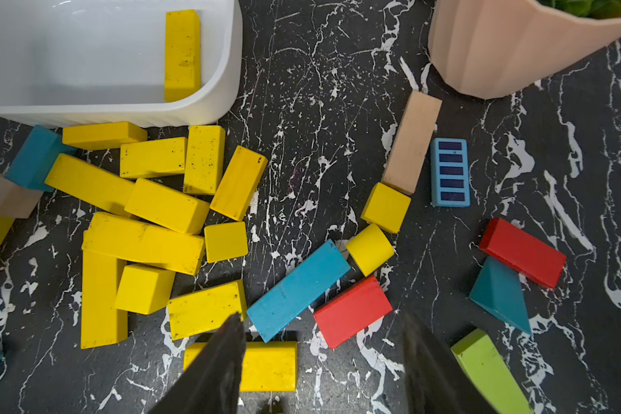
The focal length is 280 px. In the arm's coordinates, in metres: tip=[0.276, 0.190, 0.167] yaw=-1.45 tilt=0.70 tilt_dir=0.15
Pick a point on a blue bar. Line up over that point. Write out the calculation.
Blue bar: pixel (320, 270)
Going straight down, the gripper lands at: (330, 278)
Offset right in the image ≈ -0.007 m
Offset up in the image ≈ 0.006 m
Image right, in the arm's axes = (cos(yaw), sin(yaw)) = (cos(-1.45), sin(-1.45)) = (0.121, -0.993)
Image up, in the arm's axes = (-sin(yaw), cos(yaw)) = (0.993, 0.121)
Move = offset right * image right + offset up * image up = -0.007 * (0.121, -0.993) + 0.006 * (0.993, 0.121) = (0.005, 0.008) m
Goal = tip + move = (0.276, 0.190) + (0.005, 0.008) = (0.281, 0.198) m
Length of the move = sqrt(0.005^2 + 0.008^2) = 0.009 m
Lined up to begin with (within 0.02 m)? 0.009 < 0.02, so yes
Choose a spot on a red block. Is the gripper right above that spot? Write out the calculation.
Red block: pixel (356, 308)
Going straight down, the gripper lands at: (330, 278)
Offset right in the image ≈ 0.022 m
Offset up in the image ≈ -0.022 m
Image right, in the arm's axes = (cos(yaw), sin(yaw)) = (cos(-1.45), sin(-1.45)) = (0.121, -0.993)
Image up, in the arm's axes = (-sin(yaw), cos(yaw)) = (0.993, 0.121)
Move = offset right * image right + offset up * image up = 0.022 * (0.121, -0.993) + (-0.022) * (0.993, 0.121) = (-0.019, -0.025) m
Goal = tip + move = (0.276, 0.190) + (-0.019, -0.025) = (0.257, 0.165) m
Length of the move = sqrt((-0.019)^2 + (-0.025)^2) = 0.031 m
Lined up (within 0.02 m)? 0.031 >= 0.02, so no
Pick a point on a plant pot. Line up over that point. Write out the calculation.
Plant pot: pixel (501, 40)
Going straight down, the gripper lands at: (330, 278)
Offset right in the image ≈ 0.118 m
Offset up in the image ≈ 0.154 m
Image right, in the arm's axes = (cos(yaw), sin(yaw)) = (cos(-1.45), sin(-1.45)) = (0.121, -0.993)
Image up, in the arm's axes = (-sin(yaw), cos(yaw)) = (0.993, 0.121)
Move = offset right * image right + offset up * image up = 0.118 * (0.121, -0.993) + 0.154 * (0.993, 0.121) = (0.167, -0.099) m
Goal = tip + move = (0.276, 0.190) + (0.167, -0.099) = (0.443, 0.091) m
Length of the move = sqrt(0.167^2 + (-0.099)^2) = 0.194 m
Lined up to begin with (within 0.02 m)? 0.194 >= 0.02, so no
